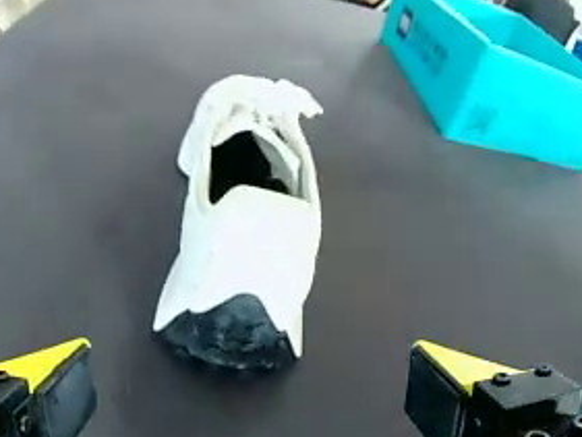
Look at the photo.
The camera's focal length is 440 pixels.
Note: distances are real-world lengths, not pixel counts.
The distance separating the spot at x=108, y=288 and the spot at x=336, y=224 is roughly 194 millimeters.
The spot at x=150, y=212 and the spot at x=185, y=299 are 119 millimeters apart.
Measured from the camera, the spot at x=185, y=299 is 238 millimeters away.
The estimated depth of the spot at x=336, y=224 from the camera is 373 millimeters.
By my estimate, the spot at x=150, y=212 is 333 millimeters from the camera.
Measured from the camera, the spot at x=108, y=288 is 271 millimeters away.
